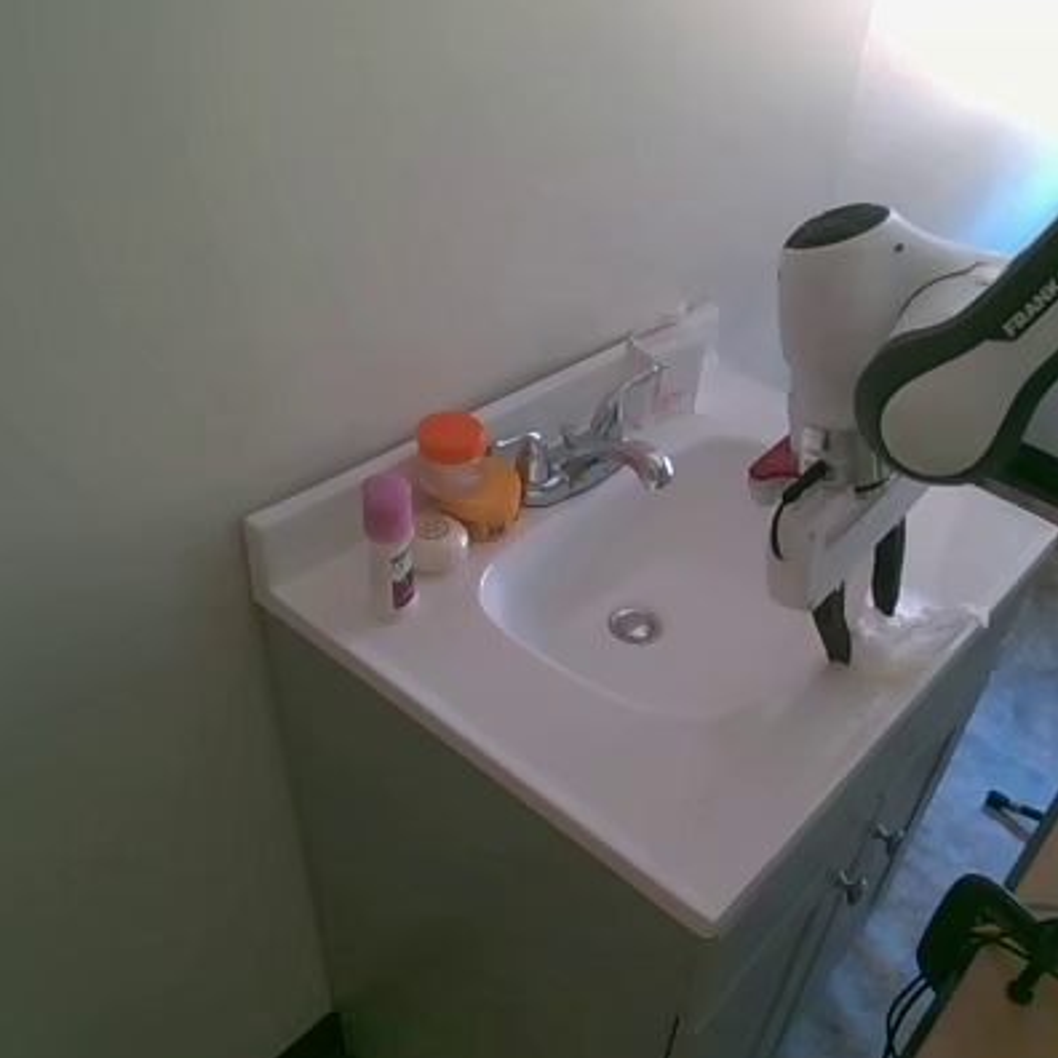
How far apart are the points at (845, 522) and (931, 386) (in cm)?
19.6
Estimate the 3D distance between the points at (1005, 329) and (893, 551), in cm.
31.8
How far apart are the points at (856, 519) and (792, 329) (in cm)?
15.7
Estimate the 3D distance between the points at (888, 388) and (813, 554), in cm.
16.8
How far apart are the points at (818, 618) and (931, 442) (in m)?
0.254
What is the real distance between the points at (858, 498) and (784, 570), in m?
0.082
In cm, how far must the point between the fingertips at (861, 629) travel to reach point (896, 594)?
4.3
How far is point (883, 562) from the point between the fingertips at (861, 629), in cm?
5.9
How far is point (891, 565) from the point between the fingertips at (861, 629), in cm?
6.0
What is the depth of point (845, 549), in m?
0.790
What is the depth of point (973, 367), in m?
0.586
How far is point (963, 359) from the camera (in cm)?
58.6
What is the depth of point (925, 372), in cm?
59.6
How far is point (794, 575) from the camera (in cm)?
75.8
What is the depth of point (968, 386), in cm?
59.0
